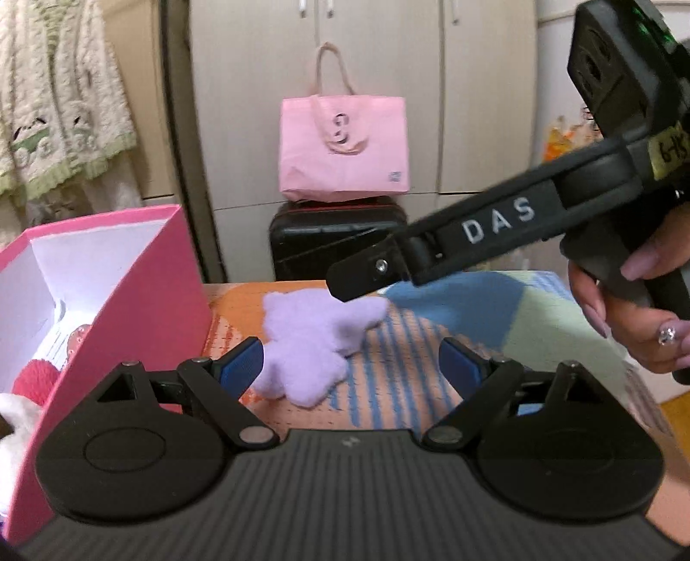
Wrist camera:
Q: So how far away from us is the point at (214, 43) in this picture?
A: 0.655 m
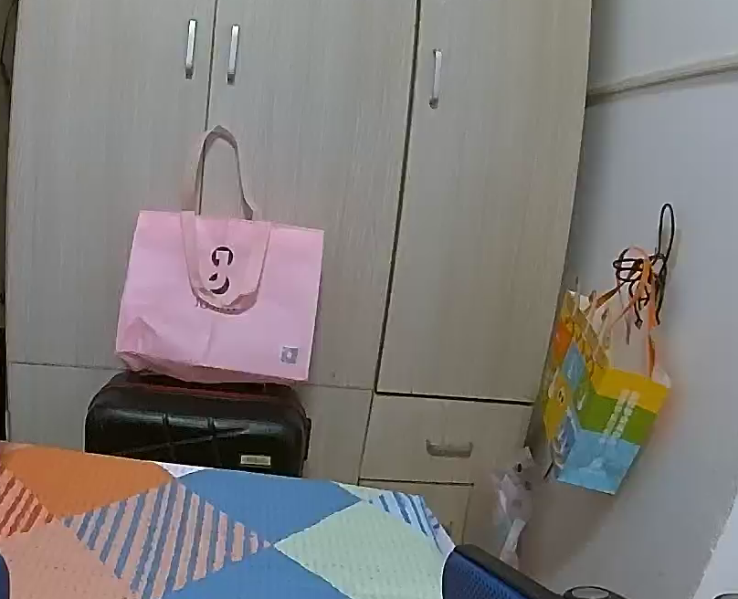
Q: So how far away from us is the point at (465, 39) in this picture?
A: 1.176 m
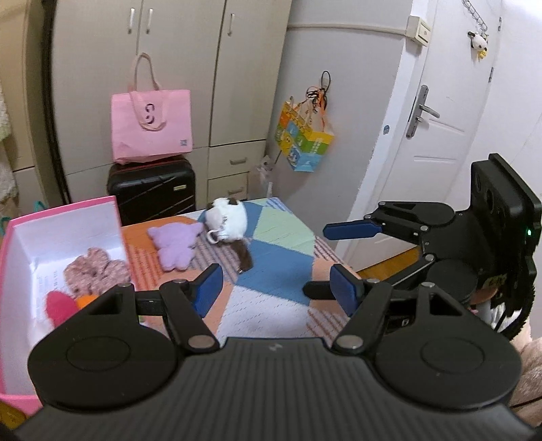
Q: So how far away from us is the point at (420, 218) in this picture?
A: 0.209 m
